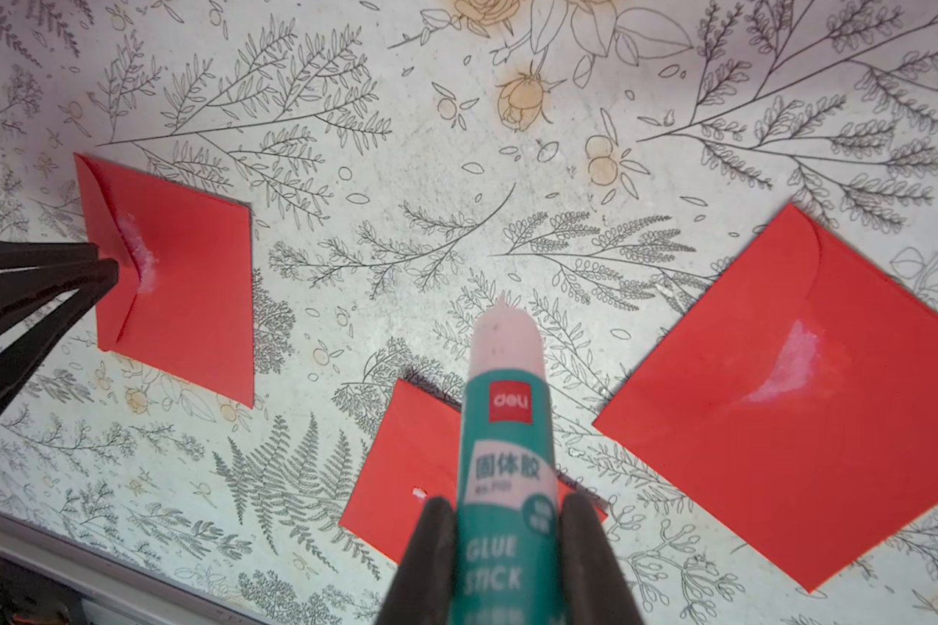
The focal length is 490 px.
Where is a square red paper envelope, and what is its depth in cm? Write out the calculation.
Position in the image: (814, 406)
Edges: (741, 537), (921, 303)
Size in the image = √((921 - 741)² + (537 - 303)²) = 295 px
True size ≈ 11.2 cm
Depth = focal length · true size / size in the image = 490 · 11.2 / 295 = 18.6 cm
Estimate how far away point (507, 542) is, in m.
0.080
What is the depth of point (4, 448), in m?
0.374
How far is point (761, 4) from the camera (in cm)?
15.5
